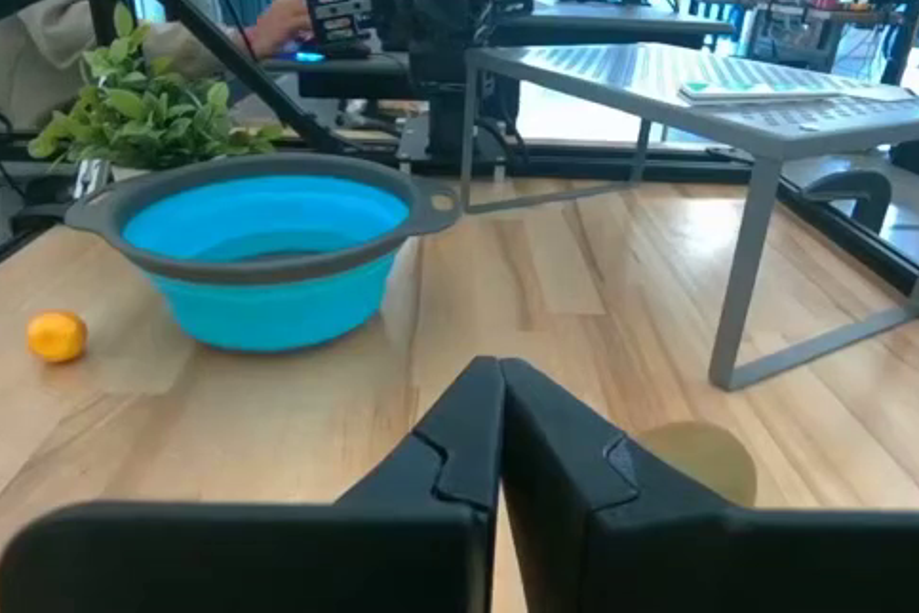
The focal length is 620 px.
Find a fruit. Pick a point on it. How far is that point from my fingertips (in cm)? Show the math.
Where the fingertips would meet: pixel (509, 380), depth: about 10.9 cm
Fruit: pixel (56, 328), depth: about 36.2 cm
Ahead = object depth - fingertip depth = 36.2 - 10.9 = 25.3 cm
Right of the fingertips: about -24.2 cm
Down from the fingertips: about 1.3 cm
Straight-line distance = sqrt(ahead^2 + right^2 + down^2) = sqrt(25.3^2 + (-24.2)^2 + 1.3^2) = 35.0 cm
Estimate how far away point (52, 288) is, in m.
0.450
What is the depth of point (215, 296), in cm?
33.7
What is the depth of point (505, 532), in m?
0.273
